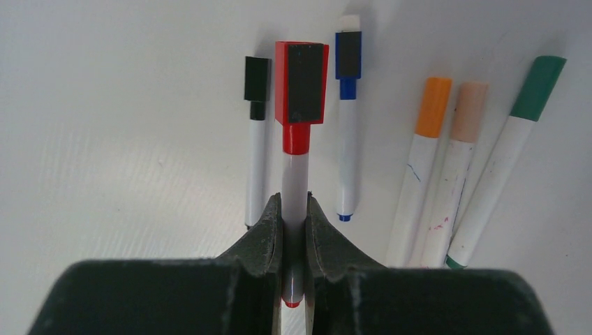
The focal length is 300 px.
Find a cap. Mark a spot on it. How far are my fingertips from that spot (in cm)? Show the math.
Where the fingertips would meet: pixel (295, 201), depth ~ 14.9 cm
Cap: pixel (436, 91), depth ~ 15.0 cm
Forward = object depth - fingertip depth = 15.0 - 14.9 = 0.1 cm
Right of the fingertips ~ 7.1 cm
Down from the fingertips ~ -5.5 cm
Straight-line distance = sqrt(forward**2 + right**2 + down**2) = sqrt(0.1**2 + 7.1**2 + (-5.5)**2) = 9.0 cm
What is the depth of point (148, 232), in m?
0.211
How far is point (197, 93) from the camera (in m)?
0.177
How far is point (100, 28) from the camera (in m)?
0.174
